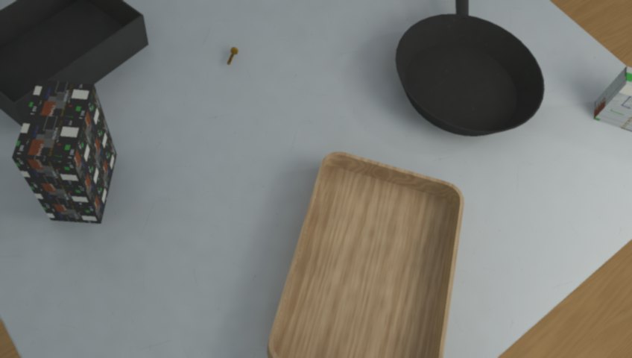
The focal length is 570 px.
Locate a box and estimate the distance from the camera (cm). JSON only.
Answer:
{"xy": [66, 151], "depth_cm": 61.6}

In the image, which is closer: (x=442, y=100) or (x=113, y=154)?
(x=113, y=154)

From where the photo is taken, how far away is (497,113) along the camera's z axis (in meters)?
0.915

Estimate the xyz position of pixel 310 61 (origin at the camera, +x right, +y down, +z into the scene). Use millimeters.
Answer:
(-9, -189, 925)

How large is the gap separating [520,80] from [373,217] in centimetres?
36.6

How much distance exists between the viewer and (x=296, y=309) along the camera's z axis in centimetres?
71.6

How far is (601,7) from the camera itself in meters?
2.296

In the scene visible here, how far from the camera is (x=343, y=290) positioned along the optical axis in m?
0.736

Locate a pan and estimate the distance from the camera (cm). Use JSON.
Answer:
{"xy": [469, 74], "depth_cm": 95.0}

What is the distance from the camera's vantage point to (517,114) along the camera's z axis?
0.906 m

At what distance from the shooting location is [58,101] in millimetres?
646

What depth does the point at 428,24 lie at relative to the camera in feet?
3.113

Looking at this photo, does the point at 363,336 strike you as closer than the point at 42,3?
Yes

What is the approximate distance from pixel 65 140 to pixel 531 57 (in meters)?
0.712

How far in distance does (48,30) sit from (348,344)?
651 mm

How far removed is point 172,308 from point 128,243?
0.344ft

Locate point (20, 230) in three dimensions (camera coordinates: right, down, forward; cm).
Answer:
(-37.3, 6.4, 72.5)

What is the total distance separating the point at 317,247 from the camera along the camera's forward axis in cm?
76.1
